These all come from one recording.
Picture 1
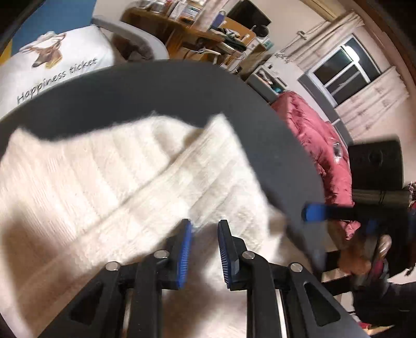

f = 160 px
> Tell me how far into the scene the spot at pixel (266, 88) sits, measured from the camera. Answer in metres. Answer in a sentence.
The spot at pixel (266, 88) lies at roughly 1.955 m from the camera.
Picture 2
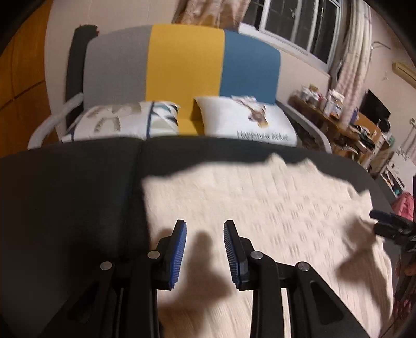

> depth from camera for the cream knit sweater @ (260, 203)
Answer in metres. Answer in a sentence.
From the viewpoint of this photo, the cream knit sweater @ (260, 203) is 0.195 m away.
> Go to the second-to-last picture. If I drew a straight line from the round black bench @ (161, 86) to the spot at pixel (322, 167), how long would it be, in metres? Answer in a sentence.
The actual distance between the round black bench @ (161, 86) and the spot at pixel (322, 167) is close to 0.930 m.
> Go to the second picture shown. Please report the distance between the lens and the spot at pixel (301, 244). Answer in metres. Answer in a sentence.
The camera sees the spot at pixel (301, 244) at a depth of 0.155 m.
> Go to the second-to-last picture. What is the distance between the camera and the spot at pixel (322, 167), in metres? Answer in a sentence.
The distance between the lens and the spot at pixel (322, 167) is 0.750 m.
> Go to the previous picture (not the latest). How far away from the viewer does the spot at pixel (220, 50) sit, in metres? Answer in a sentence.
From where the picture was taken, the spot at pixel (220, 50) is about 1.021 m away.
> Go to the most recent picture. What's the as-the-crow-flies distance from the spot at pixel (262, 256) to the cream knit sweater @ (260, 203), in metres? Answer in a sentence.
The straight-line distance between the spot at pixel (262, 256) and the cream knit sweater @ (260, 203) is 0.126 m.
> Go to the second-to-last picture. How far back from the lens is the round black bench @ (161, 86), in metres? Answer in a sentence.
The round black bench @ (161, 86) appears at a camera distance of 0.208 m.
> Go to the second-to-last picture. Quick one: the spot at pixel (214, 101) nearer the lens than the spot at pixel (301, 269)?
No
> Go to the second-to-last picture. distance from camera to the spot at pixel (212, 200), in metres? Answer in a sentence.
In camera coordinates, the spot at pixel (212, 200) has a depth of 0.135 m.
